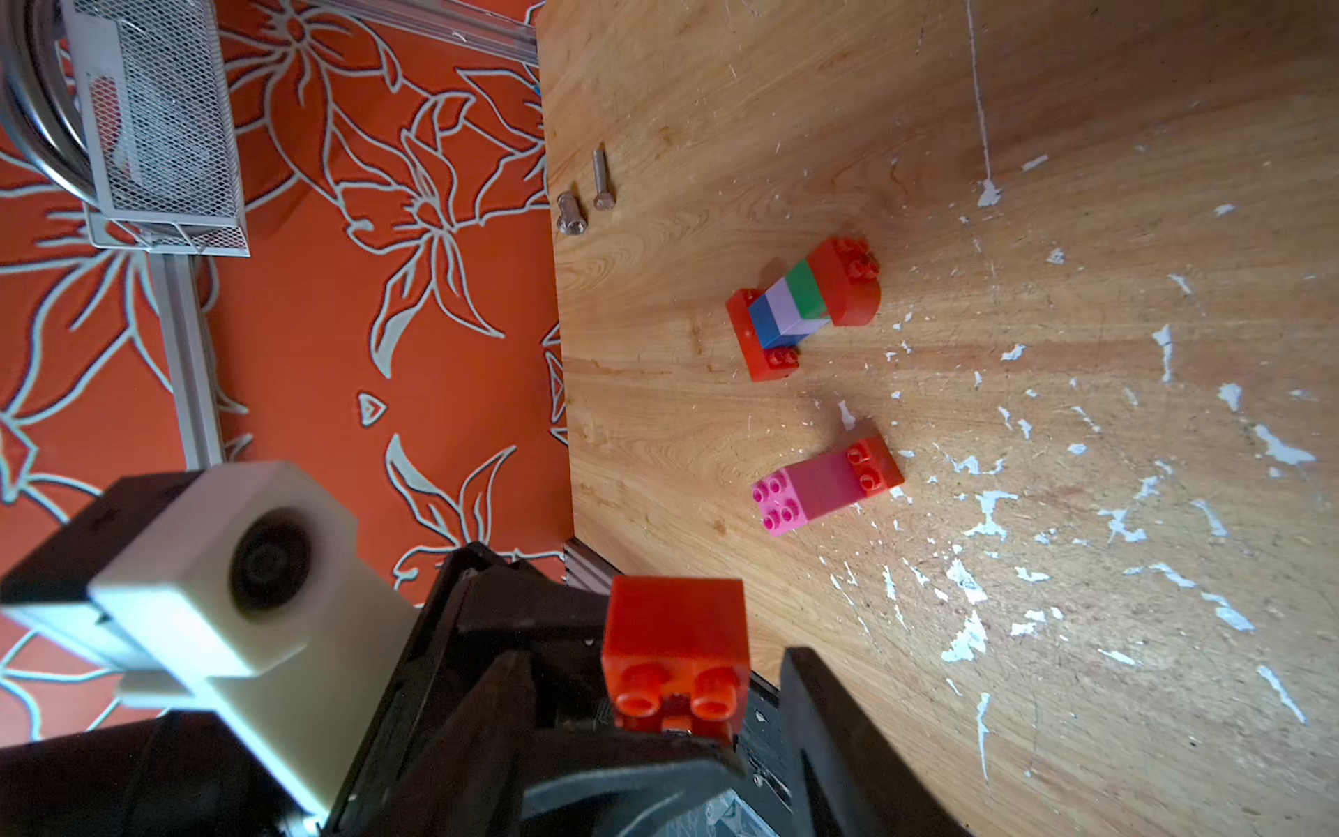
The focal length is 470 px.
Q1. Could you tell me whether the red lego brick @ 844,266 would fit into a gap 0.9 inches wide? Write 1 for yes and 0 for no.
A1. 0

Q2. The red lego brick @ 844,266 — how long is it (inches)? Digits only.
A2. 2.1

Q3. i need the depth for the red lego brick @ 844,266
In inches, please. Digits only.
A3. 11.1

